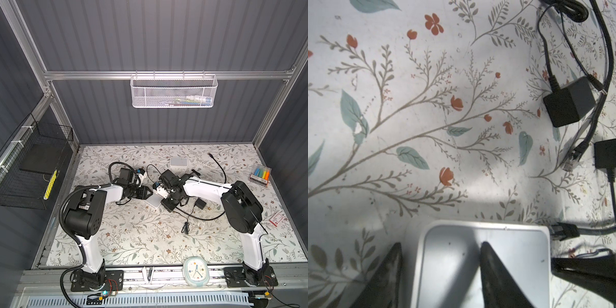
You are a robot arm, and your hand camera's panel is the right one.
How far is the plug at (564, 231) displaced sideways from the gripper fingers? Tell me briefly.

About 11.1 centimeters right, I think.

Gripper pointing at the switch at (514, 266) with under 3 centimeters of offset from its axis? True or false?

False

In the direction the fingers point, how far is the plug at (564, 231) ahead of the jaws? Tell me briefly.

4.5 centimeters in the pointing direction.

